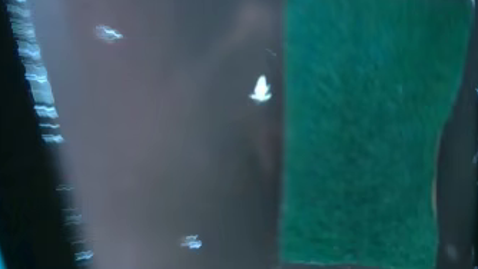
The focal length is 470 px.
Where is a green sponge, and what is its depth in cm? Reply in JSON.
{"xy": [375, 43], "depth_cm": 16.5}
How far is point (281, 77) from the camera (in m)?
0.174
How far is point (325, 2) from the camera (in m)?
0.162
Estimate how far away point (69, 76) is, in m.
0.183
